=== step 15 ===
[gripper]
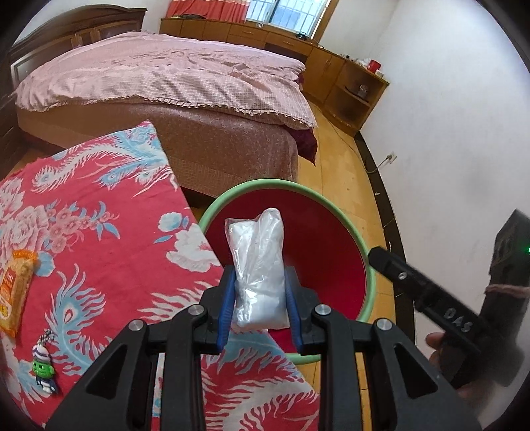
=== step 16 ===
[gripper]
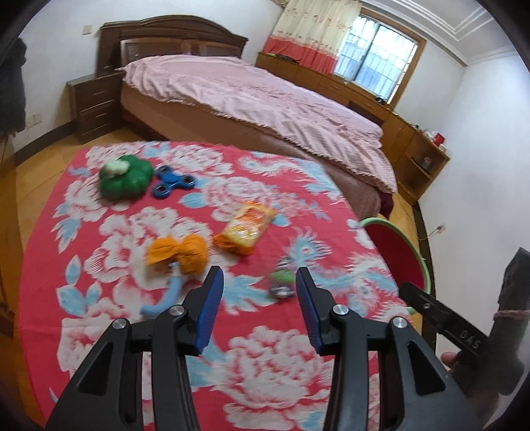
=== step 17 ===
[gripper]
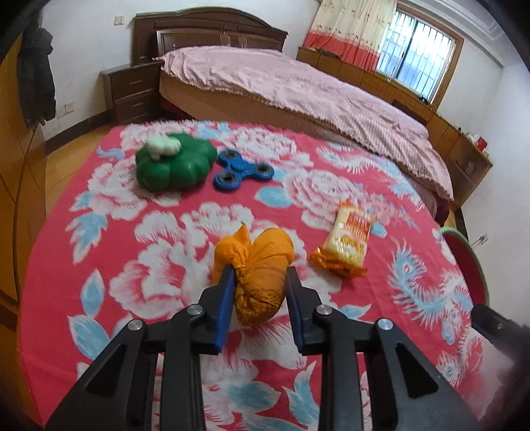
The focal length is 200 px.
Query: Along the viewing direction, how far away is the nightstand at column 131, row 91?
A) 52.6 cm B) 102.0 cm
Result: B
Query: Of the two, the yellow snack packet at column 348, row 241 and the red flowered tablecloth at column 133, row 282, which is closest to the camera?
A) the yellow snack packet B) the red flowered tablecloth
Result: B
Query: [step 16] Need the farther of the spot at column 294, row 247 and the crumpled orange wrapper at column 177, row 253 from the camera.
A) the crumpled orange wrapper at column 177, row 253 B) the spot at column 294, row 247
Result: B
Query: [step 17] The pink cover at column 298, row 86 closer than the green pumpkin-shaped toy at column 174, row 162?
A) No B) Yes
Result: A
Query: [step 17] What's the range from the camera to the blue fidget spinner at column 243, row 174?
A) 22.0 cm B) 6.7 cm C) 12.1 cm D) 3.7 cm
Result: A
